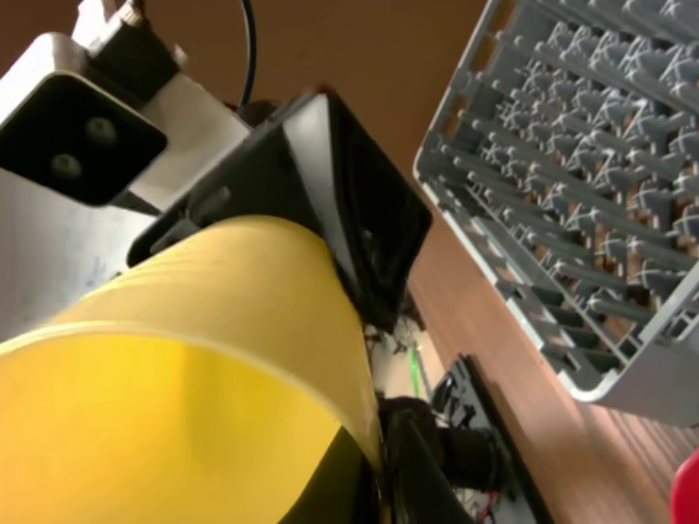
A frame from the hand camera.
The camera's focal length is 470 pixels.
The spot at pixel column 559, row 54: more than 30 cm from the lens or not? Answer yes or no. yes
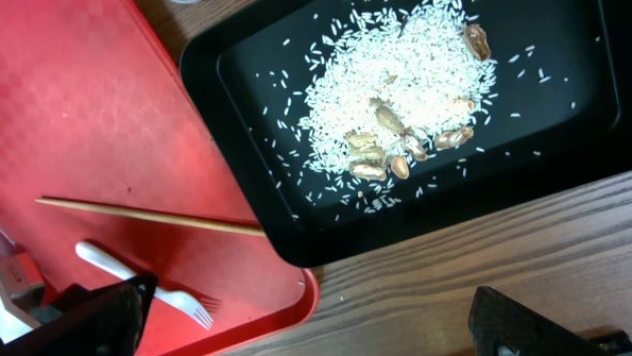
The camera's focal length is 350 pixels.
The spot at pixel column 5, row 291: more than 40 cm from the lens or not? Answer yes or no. no
